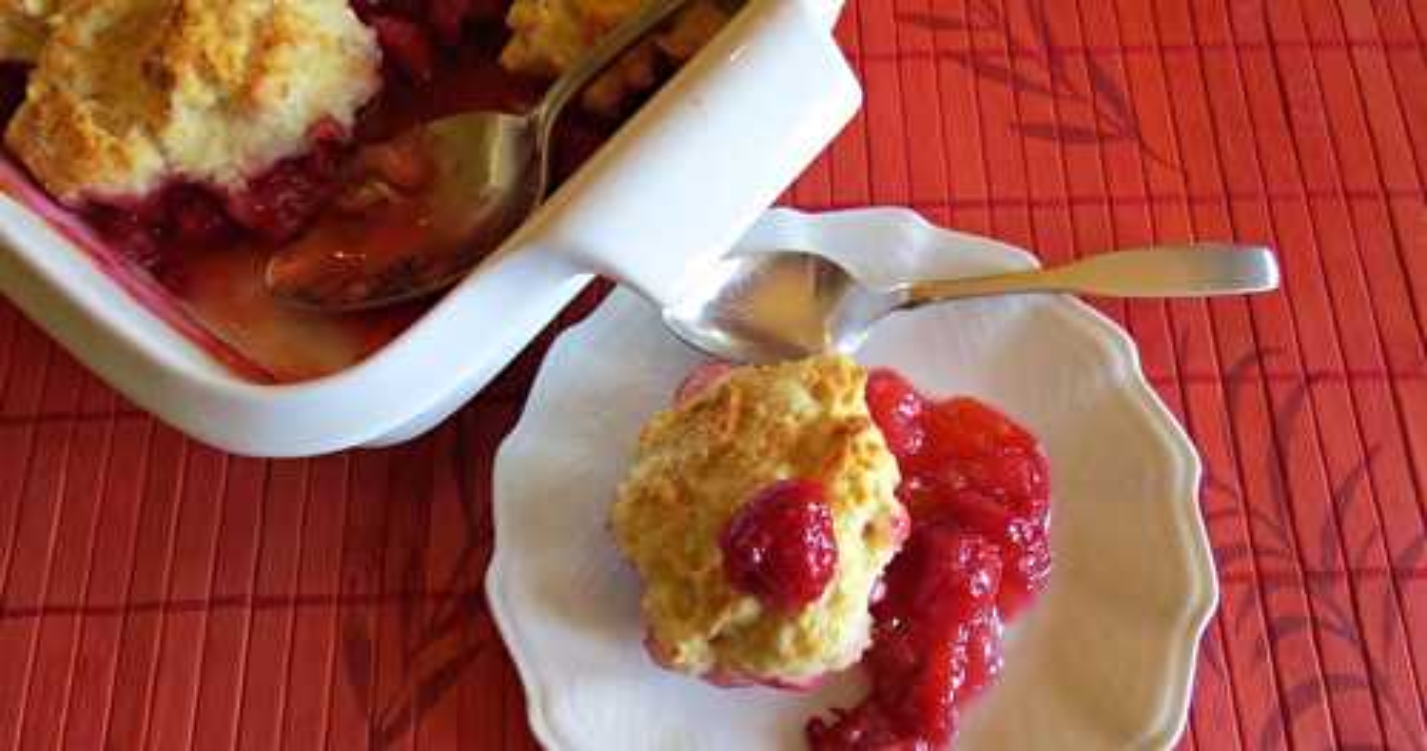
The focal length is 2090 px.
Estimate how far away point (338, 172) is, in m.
0.52
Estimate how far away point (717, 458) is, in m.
0.49
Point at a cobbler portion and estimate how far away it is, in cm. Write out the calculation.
Location: (763, 523)
Edges: (729, 681), (797, 364)
Size in the image = √((797 − 729)² + (681 − 364)²) = 324 px
Real size ≈ 7.5 cm
Distance = focal length × real size ÷ size in the image = 2090 × 7.5 ÷ 324 = 48.4 cm
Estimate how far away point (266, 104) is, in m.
0.50
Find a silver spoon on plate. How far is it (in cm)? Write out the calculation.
Location: (851, 306)
Edges: (663, 318), (1274, 261)
Size in the image = √((1274 − 663)² + (318 − 261)²) = 614 px
Real size ≈ 15.7 cm
Distance = focal length × real size ÷ size in the image = 2090 × 15.7 ÷ 614 = 53.4 cm
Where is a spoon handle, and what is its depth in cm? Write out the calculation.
Location: (1125, 275)
Edges: (903, 292), (1277, 264)
Size in the image = √((1277 − 903)² + (292 − 264)²) = 375 px
Real size ≈ 9.6 cm
Distance = focal length × real size ÷ size in the image = 2090 × 9.6 ÷ 375 = 53.5 cm
